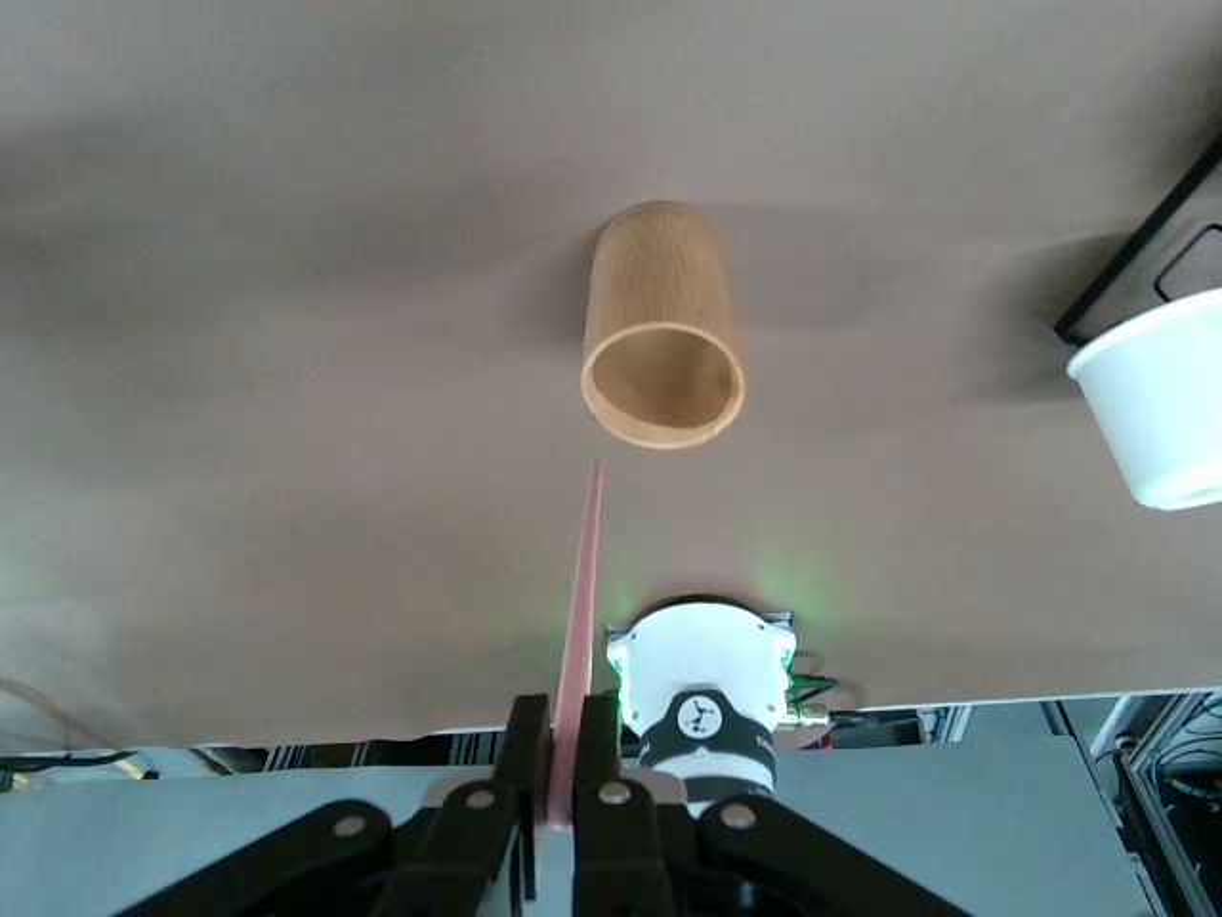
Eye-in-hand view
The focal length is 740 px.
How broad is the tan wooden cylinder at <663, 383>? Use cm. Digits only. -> 7.4
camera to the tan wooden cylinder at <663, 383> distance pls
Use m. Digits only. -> 0.424
